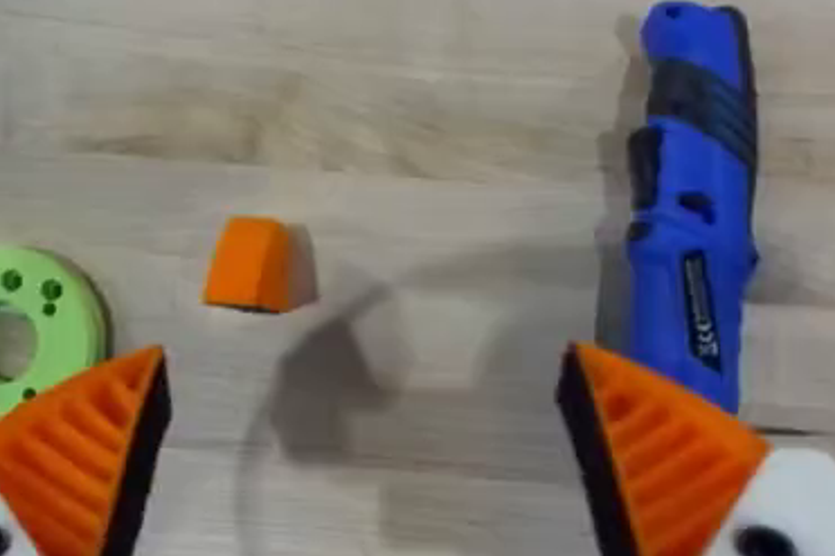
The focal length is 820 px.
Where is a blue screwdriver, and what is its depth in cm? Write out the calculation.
Pixel: (694, 145)
Endpoints: (633, 207), (752, 207)
Size in the image = 752 - 633 = 119 px
Real size ~ 4.8 cm
Depth = focal length * real size / size in the image = 820 * 4.8 / 119 = 33.1 cm
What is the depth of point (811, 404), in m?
0.377
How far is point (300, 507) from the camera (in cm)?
38.7
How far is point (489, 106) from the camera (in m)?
0.385
